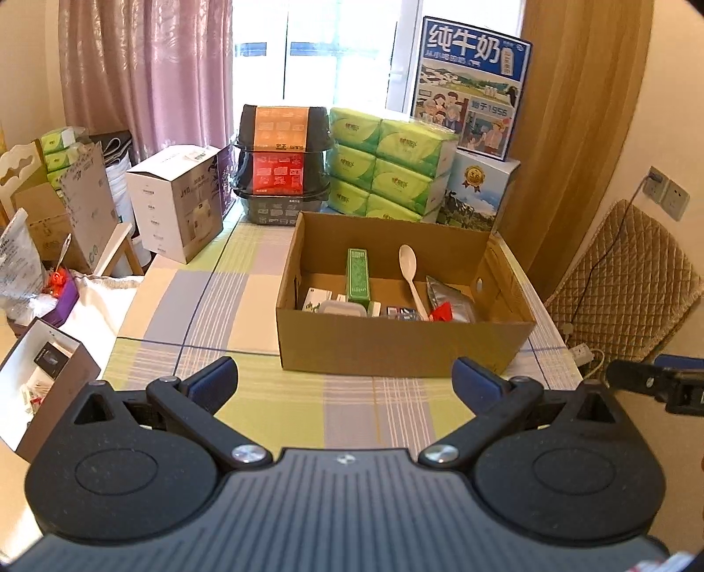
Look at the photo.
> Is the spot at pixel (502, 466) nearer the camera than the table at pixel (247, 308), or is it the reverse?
spot at pixel (502, 466)
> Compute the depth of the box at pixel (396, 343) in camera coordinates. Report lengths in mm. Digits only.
400
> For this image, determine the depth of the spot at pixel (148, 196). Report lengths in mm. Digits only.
502
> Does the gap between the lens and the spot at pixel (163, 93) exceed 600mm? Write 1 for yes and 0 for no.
1
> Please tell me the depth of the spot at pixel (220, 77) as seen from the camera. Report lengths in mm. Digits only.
1210
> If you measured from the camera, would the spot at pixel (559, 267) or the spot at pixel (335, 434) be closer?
spot at pixel (335, 434)
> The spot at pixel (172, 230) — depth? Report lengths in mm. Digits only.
538
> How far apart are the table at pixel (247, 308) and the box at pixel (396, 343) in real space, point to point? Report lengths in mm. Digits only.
264
